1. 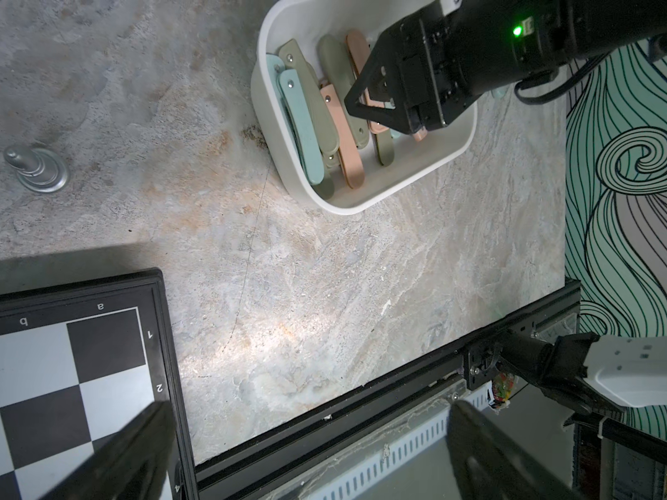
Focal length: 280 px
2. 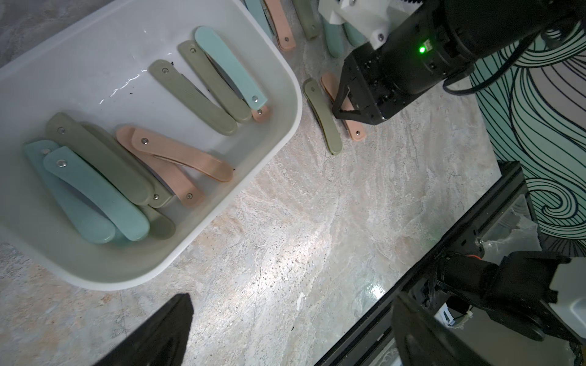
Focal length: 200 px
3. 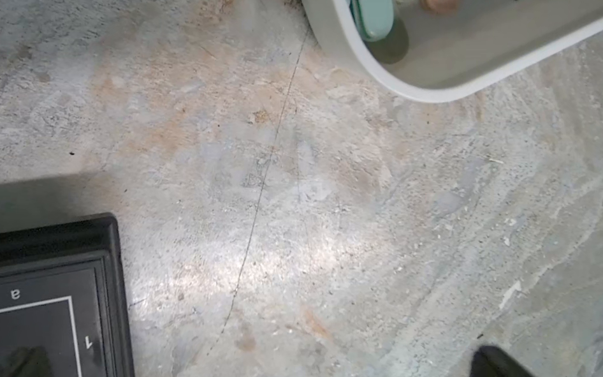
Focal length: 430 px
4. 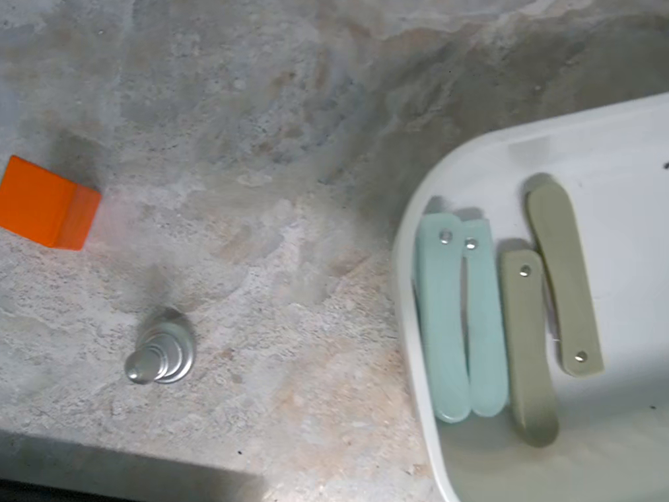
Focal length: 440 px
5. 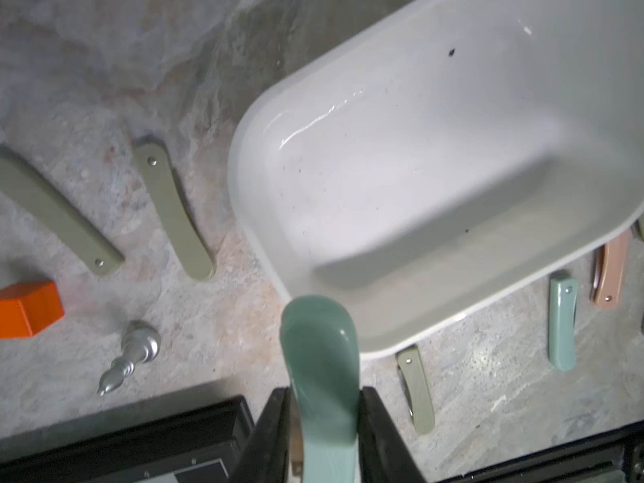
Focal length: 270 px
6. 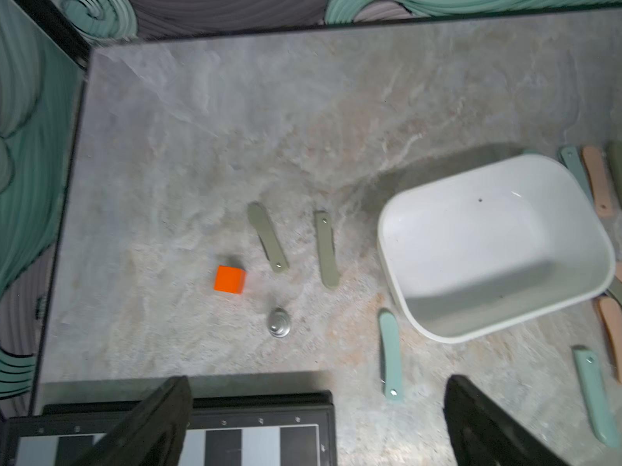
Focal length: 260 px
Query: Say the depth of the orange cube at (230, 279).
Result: Around 12.6in
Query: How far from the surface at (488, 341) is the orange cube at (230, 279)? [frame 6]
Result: Around 13.0in
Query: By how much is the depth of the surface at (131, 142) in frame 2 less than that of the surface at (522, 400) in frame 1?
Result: 14.3in
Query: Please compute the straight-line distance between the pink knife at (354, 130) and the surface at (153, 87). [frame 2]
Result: Around 10.2in
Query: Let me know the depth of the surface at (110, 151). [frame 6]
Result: Around 15.7in
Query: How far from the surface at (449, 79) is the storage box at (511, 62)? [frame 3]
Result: Around 1.1in
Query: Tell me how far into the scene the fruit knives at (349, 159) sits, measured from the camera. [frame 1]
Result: Around 11.7in
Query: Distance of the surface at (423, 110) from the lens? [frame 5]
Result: Around 7.8in
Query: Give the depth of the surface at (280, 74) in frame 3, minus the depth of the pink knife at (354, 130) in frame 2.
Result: -3.2in
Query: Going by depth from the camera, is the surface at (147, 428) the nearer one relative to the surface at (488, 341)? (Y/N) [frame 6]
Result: Y
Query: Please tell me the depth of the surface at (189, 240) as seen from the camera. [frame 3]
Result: Around 9.1in
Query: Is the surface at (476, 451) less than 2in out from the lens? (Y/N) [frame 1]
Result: N
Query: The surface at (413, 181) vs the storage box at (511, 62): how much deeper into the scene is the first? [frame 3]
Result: Around 3.0in
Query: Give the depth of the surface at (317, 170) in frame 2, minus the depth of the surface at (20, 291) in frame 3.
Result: 4.7in
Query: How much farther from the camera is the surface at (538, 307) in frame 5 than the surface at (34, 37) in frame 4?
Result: 1.3in
